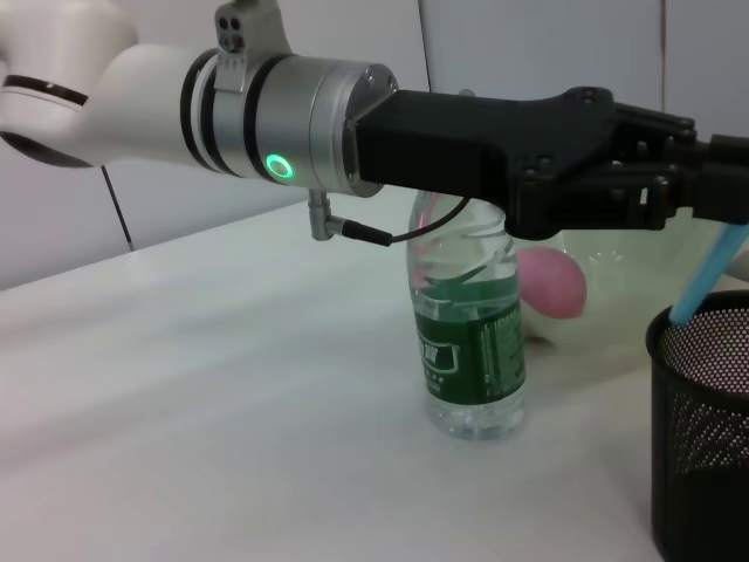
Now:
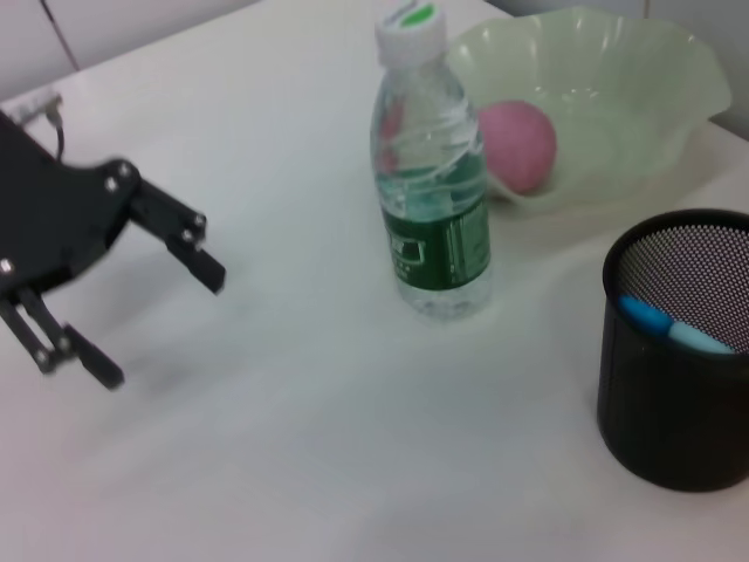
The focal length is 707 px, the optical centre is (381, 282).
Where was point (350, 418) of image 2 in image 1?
[378, 537]
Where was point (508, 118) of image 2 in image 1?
[537, 258]
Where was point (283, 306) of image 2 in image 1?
[312, 432]
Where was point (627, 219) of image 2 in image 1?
hidden
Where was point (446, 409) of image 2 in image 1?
[483, 527]
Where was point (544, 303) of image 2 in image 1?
[584, 428]
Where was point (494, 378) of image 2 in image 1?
[535, 497]
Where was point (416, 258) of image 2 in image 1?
[449, 365]
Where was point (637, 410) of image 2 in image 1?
[694, 496]
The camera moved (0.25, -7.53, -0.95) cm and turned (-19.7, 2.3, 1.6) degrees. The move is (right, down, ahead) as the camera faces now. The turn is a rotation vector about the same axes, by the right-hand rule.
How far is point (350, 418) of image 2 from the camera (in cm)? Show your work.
Same point in image 1: (378, 537)
Lens distortion: small
With the camera's turn undone = (378, 537) rotated by (19.7, -2.3, -1.6) degrees = (354, 284)
Disparity in y = 284 - 418 = -134 px
Pixels from centre = 284 - 282 = 2 px
Depth = (focal length * move down - pixels from centre * move ahead) / disparity = (707 * (-7.53) - 2 * (-0.95)) / (-134) = (-5323.71 - (-1.9)) / (-134) = -5321.81 / (-134) = 39.7 cm
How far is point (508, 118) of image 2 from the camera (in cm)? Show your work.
Same point in image 1: (537, 258)
Lens distortion: small
With the camera's turn undone = (537, 258) rotated by (19.7, -2.3, -1.6) degrees = (514, -2)
Disparity in y = -2 - 118 = -120 px
Pixels from centre = -2 - 282 = -284 px
Depth = (focal length * move down - pixels from centre * move ahead) / disparity = (707 * (-7.53) - (-284) * (-0.95)) / (-120) = (-5323.71 - 269.8) / (-120) = -5593.51 / (-120) = 46.6 cm
